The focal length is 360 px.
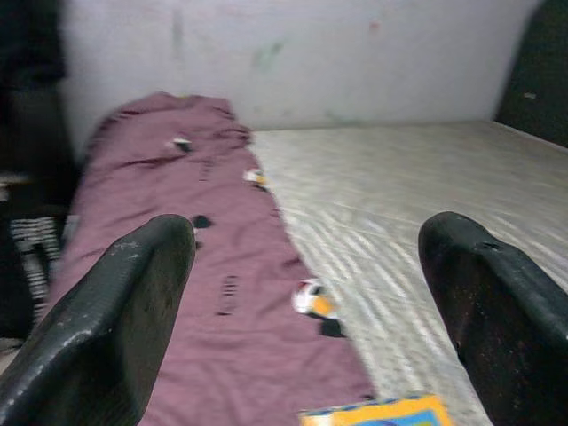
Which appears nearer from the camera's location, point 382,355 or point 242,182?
point 382,355

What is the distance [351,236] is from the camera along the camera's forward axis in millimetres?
796

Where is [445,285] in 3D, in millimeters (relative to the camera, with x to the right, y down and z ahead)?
(39, 18, 88)

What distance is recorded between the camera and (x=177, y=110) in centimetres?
119.5

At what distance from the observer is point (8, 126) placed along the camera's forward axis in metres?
0.869

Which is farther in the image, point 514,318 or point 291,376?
point 291,376

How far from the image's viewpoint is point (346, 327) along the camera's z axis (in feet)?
1.896

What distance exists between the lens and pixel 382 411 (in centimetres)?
42.3

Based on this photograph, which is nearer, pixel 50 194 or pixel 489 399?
pixel 489 399

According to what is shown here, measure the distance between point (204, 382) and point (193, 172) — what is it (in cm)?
62.2

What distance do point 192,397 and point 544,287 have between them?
46.5cm

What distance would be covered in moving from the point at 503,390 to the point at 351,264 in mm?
651

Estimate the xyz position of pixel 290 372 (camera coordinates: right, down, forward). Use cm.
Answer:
(0.5, 21.0, 47.6)

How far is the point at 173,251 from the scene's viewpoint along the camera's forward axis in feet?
0.289

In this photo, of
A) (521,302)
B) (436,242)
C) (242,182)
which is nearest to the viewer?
(521,302)

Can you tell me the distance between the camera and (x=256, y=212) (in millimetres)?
824

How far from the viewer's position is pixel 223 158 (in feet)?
3.454

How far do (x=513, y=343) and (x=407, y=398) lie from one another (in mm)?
441

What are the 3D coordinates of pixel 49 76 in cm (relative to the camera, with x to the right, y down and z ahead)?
(-58.1, -33.5, 87.6)

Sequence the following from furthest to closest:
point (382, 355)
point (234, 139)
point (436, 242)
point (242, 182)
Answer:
point (234, 139) > point (242, 182) > point (382, 355) > point (436, 242)

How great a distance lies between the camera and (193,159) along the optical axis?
1022 mm

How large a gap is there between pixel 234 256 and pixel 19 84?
651mm

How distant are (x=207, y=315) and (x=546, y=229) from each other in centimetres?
81.4
